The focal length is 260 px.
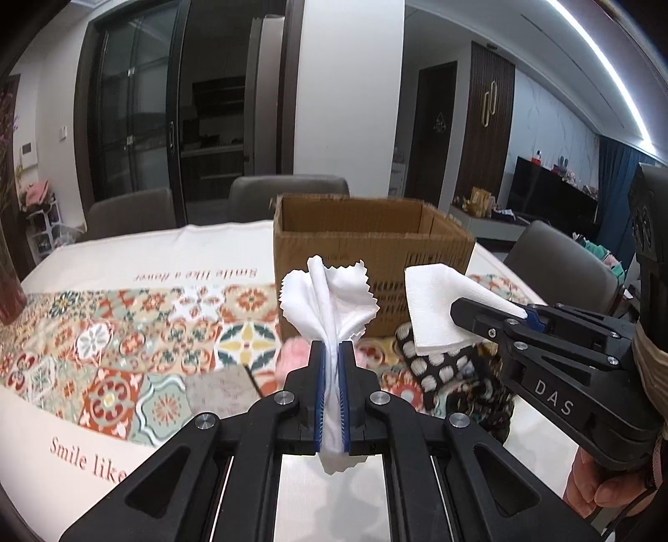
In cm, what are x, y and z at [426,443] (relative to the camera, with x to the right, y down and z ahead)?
(2.6, 4.4, 5.8)

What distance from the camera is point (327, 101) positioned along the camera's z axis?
45.49 inches

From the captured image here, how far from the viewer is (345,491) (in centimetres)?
17.2

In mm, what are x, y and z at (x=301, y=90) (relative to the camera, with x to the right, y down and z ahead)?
(-160, -1048, 1100)

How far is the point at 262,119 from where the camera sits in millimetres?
1304

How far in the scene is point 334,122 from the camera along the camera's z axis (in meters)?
1.23

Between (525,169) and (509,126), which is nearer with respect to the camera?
(509,126)

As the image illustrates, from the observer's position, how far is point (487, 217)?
2.22 meters

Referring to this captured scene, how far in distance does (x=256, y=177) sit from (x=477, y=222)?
2198 mm

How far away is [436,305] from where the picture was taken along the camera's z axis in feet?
0.56

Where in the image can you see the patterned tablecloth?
(104, 346)

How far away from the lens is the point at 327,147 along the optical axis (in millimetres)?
1314

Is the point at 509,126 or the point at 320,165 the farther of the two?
the point at 509,126

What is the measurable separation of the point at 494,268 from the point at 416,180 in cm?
310.2

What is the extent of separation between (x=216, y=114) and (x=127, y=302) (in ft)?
11.62

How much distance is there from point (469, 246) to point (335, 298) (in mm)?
207

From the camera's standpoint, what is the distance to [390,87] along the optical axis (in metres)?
1.14

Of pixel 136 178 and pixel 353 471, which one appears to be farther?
pixel 136 178
